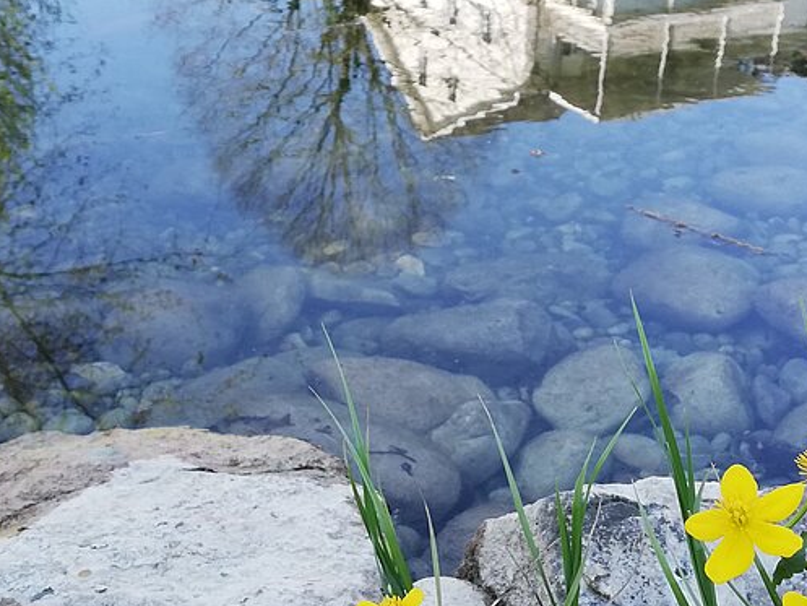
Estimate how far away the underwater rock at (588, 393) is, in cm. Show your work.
Endpoints: (533, 390), (647, 390)
True size ≈ 11.5 cm
Apparent size = 647 - 533 = 114 px
Focal length ≈ 1170 px
Distance = focal length * true size / apparent size = 1170 * 11.5 / 114 = 118.0 cm
